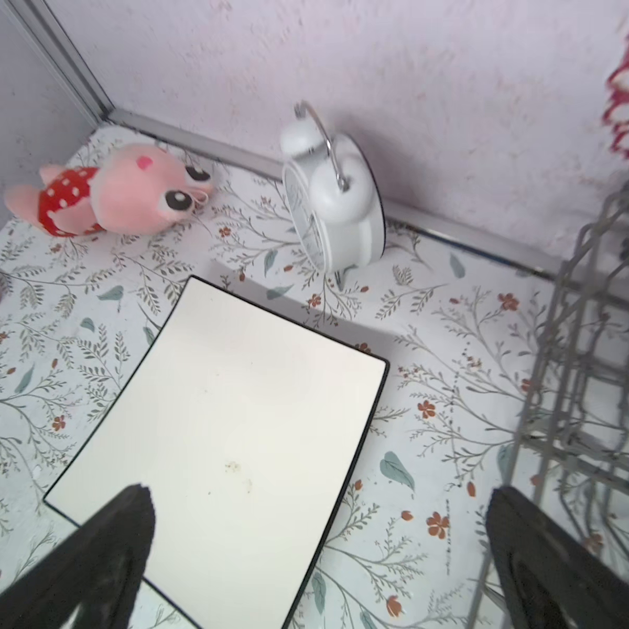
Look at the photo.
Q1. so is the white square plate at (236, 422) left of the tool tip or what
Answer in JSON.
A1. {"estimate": true}

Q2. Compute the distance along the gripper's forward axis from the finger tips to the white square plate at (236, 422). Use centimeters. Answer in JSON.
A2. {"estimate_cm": 17.4}

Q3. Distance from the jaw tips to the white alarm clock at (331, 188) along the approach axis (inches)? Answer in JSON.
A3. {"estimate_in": 8.0}

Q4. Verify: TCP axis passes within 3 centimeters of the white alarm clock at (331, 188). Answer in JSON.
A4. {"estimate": false}

